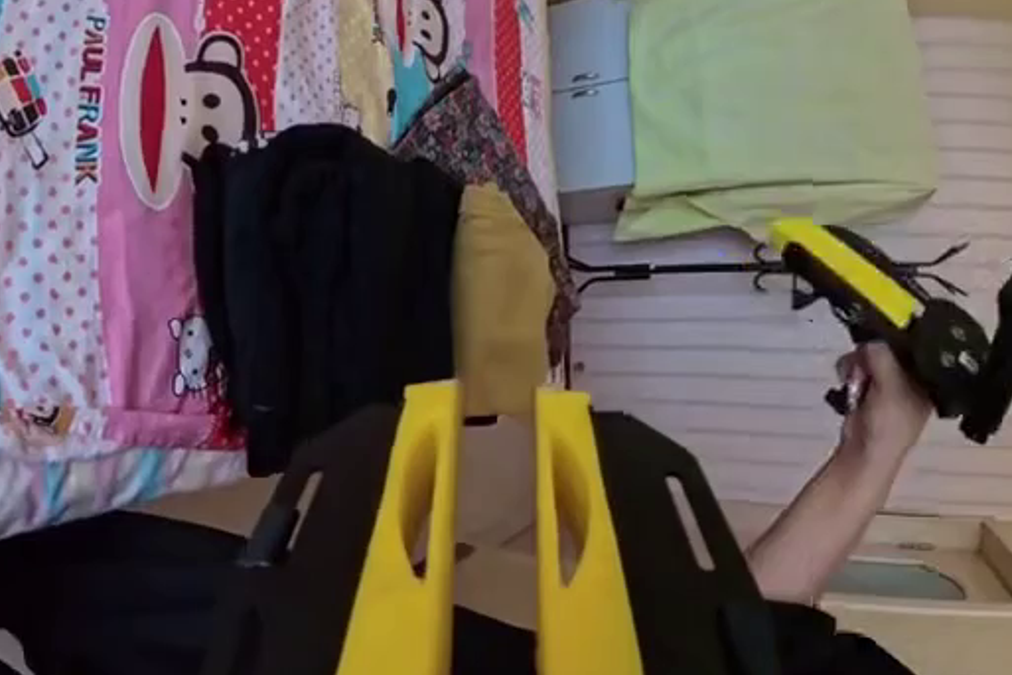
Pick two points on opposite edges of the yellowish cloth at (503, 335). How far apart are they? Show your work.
True span ≈ 29.5 cm
Edge pixels: (503, 192), (503, 413)
Span in the image = 413 - 192 = 221 px
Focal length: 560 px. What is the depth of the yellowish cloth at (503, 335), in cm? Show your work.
Distance from the camera = focal length · true span / span in the image = 560 · 29.5 / 221 = 74.8 cm
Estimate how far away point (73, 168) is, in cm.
37.3
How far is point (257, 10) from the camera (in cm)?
50.8
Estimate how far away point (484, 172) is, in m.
0.887
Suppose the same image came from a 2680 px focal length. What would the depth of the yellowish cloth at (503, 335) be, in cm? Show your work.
Distance from the camera = focal length · true span / span in the image = 2680 · 29.5 / 221 = 357.7 cm
